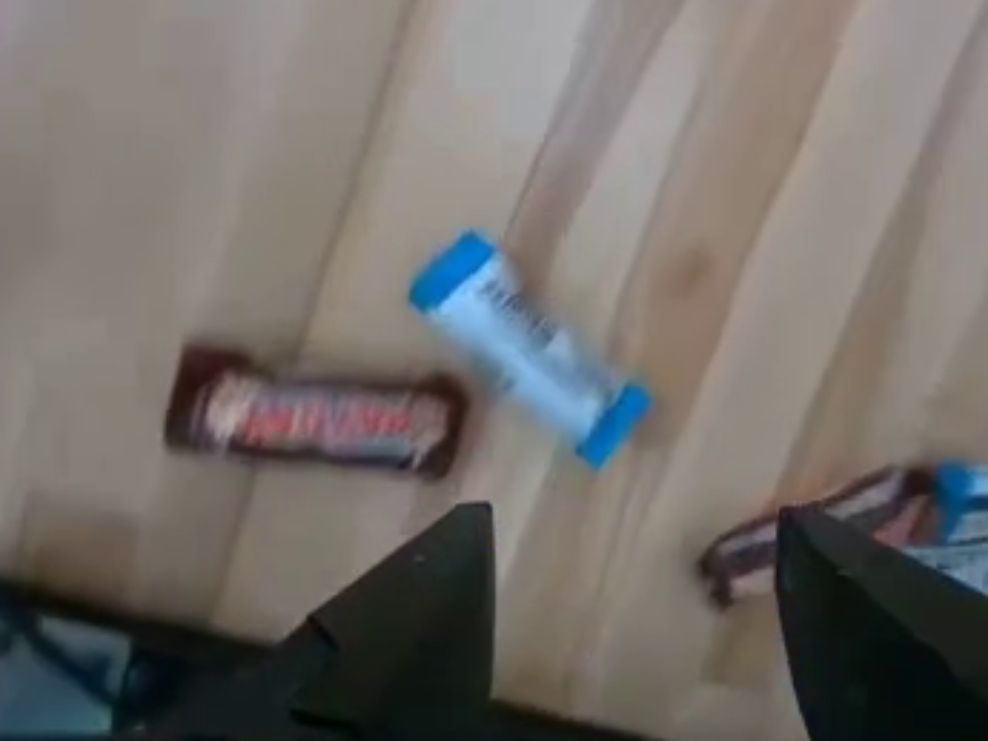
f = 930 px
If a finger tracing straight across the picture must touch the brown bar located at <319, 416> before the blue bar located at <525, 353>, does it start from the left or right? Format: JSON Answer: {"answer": "left"}
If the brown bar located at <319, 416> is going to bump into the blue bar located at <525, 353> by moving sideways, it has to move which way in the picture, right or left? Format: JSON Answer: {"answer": "right"}
